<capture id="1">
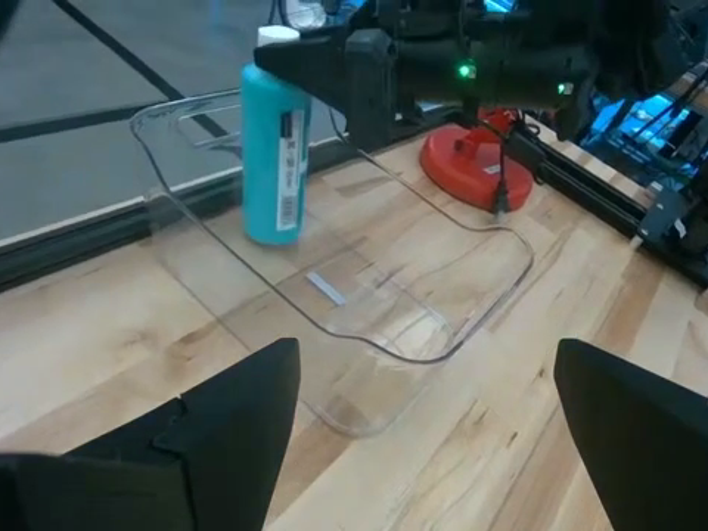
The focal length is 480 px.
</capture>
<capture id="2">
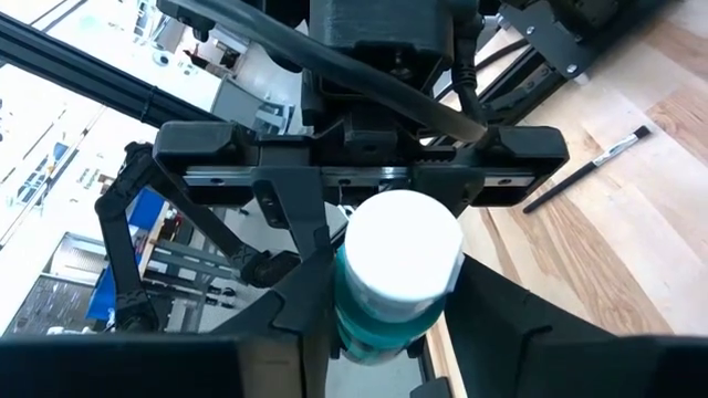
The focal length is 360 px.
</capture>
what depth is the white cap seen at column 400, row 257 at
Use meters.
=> 0.080
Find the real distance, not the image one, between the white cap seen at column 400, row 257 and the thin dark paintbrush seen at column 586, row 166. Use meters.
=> 0.362
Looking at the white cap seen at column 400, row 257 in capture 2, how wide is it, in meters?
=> 0.027
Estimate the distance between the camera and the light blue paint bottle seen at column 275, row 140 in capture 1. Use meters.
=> 0.340
